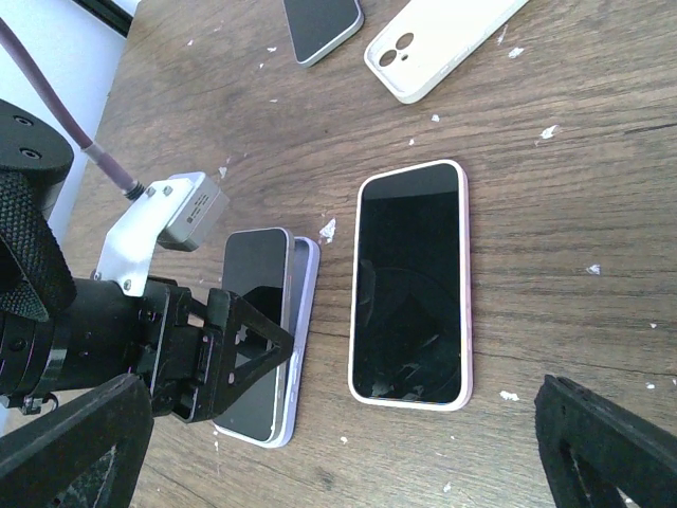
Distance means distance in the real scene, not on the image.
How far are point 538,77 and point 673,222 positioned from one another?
0.383 feet

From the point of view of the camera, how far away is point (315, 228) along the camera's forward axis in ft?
1.065

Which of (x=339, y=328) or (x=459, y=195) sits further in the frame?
(x=339, y=328)

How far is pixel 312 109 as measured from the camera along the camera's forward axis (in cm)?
36.7

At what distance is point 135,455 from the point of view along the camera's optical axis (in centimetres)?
8.9

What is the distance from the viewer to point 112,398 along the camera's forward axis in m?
0.080

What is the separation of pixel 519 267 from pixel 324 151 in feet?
0.605

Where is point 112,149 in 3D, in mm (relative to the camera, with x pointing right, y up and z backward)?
(-325, 151, -594)

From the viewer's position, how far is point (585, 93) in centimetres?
23.4

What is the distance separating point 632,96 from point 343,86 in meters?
0.211

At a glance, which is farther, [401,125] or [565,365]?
[401,125]

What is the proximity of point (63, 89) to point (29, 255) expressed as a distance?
0.677 m

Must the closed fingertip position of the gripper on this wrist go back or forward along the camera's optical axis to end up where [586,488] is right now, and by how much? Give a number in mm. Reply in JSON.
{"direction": "back", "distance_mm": 17}

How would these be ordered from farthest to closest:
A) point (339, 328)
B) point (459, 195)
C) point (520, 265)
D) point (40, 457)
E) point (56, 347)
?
point (339, 328) → point (459, 195) → point (520, 265) → point (56, 347) → point (40, 457)

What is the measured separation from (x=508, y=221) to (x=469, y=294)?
0.162 feet

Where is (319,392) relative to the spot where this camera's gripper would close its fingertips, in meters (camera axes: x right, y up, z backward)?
(-0.013, -0.060, -0.186)

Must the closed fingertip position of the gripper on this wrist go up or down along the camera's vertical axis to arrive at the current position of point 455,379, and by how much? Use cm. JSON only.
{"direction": "down", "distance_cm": 3.3}

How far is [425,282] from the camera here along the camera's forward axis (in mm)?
247

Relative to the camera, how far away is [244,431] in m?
0.287

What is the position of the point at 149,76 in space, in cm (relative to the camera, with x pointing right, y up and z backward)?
(-27.1, 25.7, -59.3)

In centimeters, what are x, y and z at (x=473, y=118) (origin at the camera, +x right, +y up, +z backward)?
(9.1, 9.0, -27.2)

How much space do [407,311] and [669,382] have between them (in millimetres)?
126

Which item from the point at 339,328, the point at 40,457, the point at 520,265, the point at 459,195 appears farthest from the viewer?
the point at 339,328

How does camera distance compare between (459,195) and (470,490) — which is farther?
(459,195)

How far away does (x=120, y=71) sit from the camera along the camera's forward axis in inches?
26.36

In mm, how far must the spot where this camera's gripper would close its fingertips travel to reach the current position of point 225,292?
137

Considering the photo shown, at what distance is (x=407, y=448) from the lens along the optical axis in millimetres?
237
